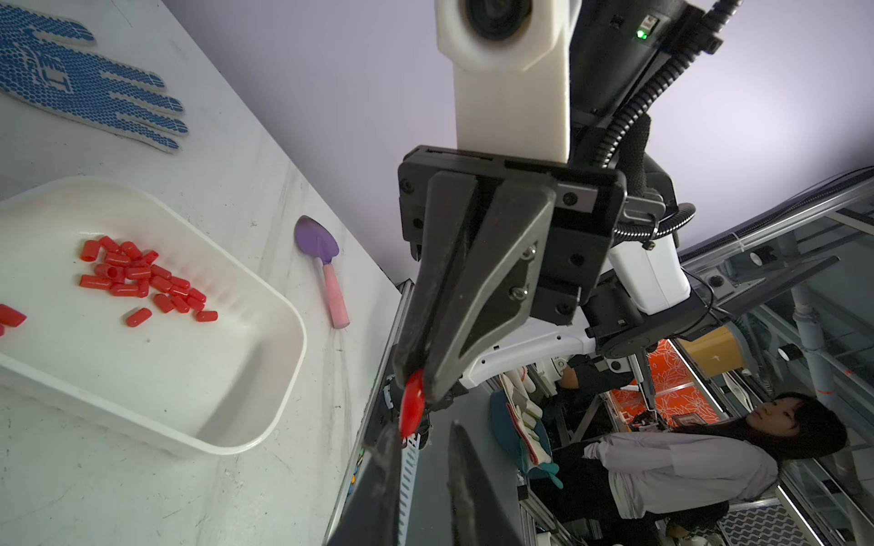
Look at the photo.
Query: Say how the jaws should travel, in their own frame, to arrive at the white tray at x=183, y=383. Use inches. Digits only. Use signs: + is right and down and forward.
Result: (-9.5, 5.6, 6.3)
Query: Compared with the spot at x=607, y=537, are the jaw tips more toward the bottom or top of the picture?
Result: top
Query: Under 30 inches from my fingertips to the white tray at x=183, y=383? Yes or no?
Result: yes
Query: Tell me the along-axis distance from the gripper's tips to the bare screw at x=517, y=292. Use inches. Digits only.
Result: 2.2
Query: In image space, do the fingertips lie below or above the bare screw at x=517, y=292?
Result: below
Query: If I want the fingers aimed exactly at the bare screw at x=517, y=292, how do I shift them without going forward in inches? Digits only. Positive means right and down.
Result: (1.5, -0.7)
